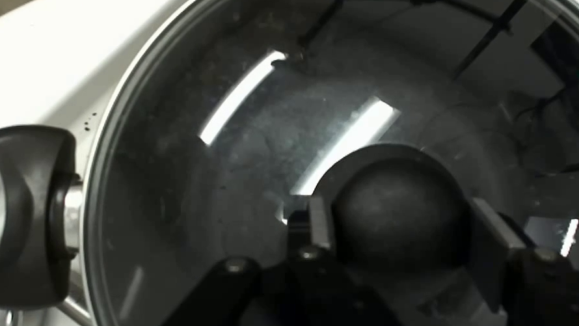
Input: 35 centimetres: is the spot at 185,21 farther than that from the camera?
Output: No.
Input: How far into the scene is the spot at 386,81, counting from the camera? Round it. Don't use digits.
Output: Twenty-one centimetres.
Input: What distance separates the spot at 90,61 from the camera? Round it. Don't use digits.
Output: Thirty-five centimetres.
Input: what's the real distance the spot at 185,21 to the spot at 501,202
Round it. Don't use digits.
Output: Sixteen centimetres.
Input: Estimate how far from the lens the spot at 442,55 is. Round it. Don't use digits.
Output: Twenty-one centimetres.
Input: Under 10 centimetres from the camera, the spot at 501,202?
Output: No.
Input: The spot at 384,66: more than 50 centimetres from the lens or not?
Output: No.
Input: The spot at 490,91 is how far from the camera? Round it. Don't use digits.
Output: Twenty-two centimetres.
